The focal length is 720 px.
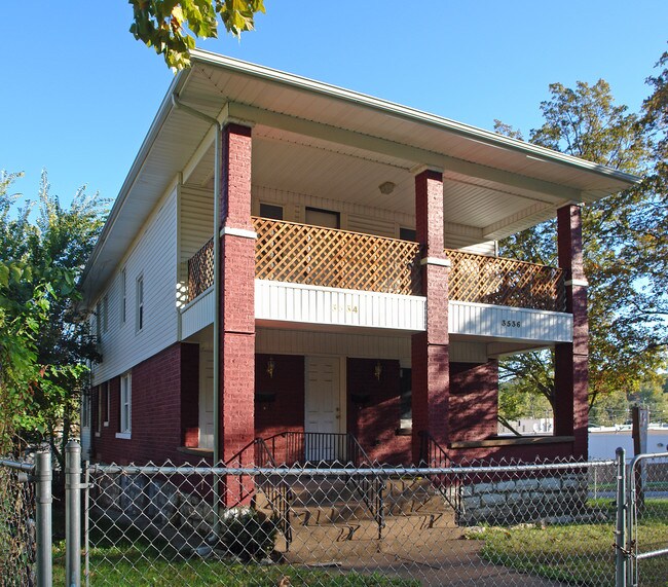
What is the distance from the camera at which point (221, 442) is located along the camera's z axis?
10969mm

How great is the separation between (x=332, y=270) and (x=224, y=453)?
3.65 meters

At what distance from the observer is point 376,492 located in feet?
36.3

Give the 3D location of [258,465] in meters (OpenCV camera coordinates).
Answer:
(-1.38, 3.14, 13.11)

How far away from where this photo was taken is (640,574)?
25.9 feet

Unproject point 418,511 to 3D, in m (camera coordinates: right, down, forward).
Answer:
(1.38, 3.54, 11.66)

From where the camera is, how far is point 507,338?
14.8 m

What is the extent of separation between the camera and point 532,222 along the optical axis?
17.3 meters

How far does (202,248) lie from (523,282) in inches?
266

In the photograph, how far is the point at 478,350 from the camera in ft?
59.0

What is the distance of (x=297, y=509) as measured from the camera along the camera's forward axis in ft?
34.7

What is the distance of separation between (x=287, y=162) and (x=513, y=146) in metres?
4.29

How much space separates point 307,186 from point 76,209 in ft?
50.1

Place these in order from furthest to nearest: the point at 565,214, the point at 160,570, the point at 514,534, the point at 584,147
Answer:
the point at 584,147 → the point at 565,214 → the point at 514,534 → the point at 160,570

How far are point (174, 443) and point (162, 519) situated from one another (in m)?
1.55

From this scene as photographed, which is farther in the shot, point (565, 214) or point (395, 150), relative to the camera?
point (565, 214)

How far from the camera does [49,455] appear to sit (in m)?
3.24

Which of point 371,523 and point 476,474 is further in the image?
point 476,474

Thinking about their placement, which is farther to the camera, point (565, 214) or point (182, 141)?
point (565, 214)

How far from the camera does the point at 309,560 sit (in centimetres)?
912

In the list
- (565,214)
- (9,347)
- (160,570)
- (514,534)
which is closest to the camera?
(9,347)

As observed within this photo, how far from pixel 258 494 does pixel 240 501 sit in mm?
657

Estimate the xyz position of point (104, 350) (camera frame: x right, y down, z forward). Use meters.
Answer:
(-7.47, 1.84, 23.33)
